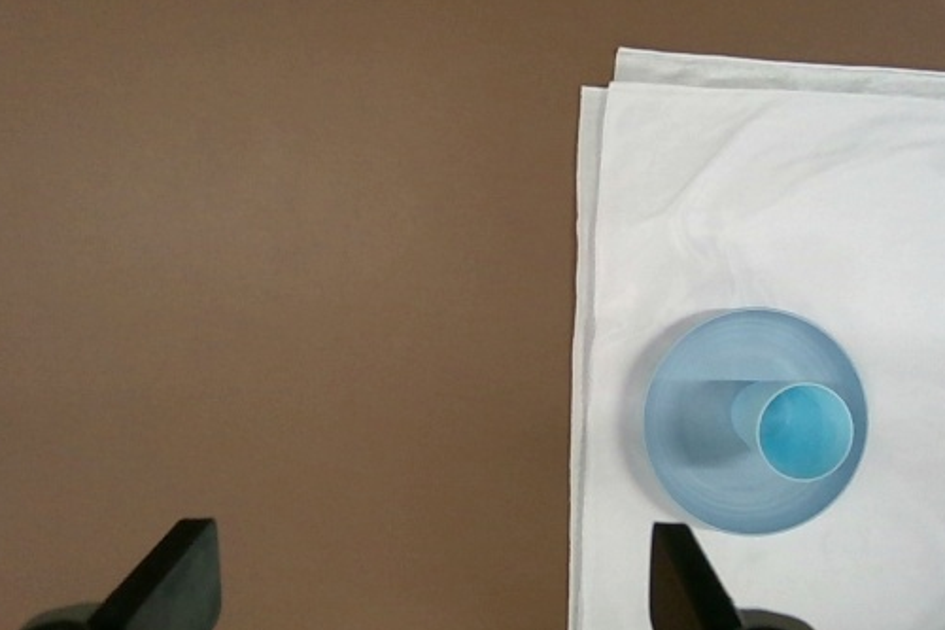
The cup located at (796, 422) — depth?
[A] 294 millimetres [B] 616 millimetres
B
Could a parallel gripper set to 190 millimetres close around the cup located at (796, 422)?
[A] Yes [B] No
A
